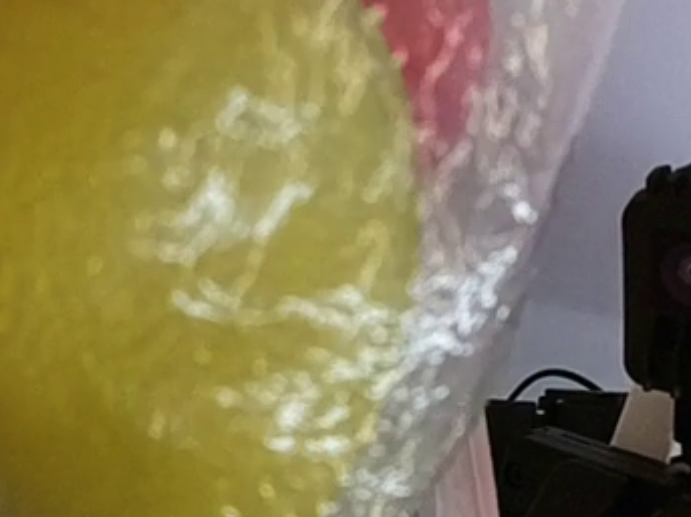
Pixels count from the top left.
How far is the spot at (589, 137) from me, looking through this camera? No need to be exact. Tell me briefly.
The spot at (589, 137) is at a depth of 22 inches.
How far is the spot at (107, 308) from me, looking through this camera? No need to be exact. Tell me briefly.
The spot at (107, 308) is at a depth of 2 inches.
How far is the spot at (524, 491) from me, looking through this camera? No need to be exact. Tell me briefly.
The spot at (524, 491) is at a depth of 7 inches.
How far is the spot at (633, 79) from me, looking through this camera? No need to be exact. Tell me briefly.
The spot at (633, 79) is at a depth of 21 inches.
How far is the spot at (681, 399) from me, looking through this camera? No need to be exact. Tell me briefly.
The spot at (681, 399) is at a depth of 6 inches.
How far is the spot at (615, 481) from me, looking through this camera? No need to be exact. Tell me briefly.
The spot at (615, 481) is at a depth of 6 inches.
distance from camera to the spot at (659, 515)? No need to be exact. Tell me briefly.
In camera coordinates, the spot at (659, 515) has a depth of 5 inches.
